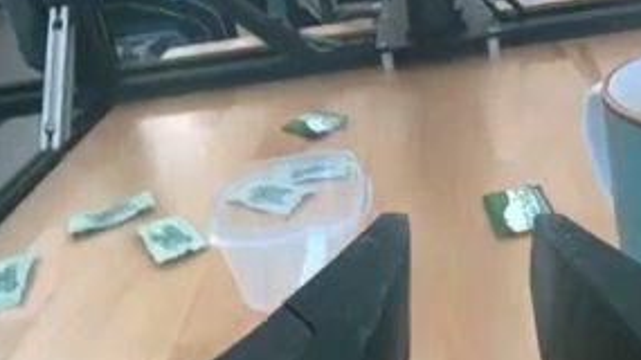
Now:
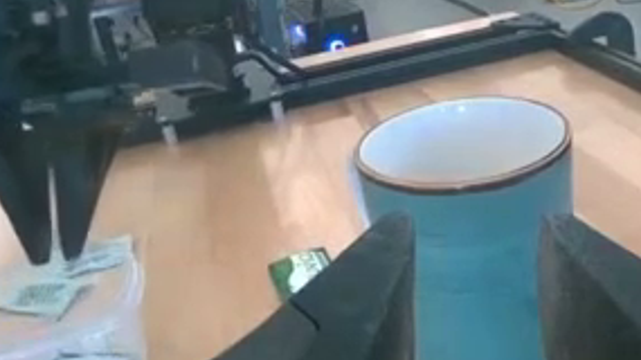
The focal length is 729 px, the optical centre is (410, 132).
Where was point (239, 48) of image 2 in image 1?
out of view
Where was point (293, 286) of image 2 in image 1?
[507, 219]
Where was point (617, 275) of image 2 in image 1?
on the gripper
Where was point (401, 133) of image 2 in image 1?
out of view
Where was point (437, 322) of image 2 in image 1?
out of view
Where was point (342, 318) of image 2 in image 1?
on the gripper
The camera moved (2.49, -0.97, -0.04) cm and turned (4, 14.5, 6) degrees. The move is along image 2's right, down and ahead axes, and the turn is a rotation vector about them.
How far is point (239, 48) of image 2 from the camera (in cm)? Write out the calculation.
Same point in image 1: out of view, so can't triangulate
Depth ≈ 72.1 cm
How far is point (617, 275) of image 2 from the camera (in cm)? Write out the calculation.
Same point in image 1: it moves with the camera, so can't triangulate
Depth ≈ 8.1 cm
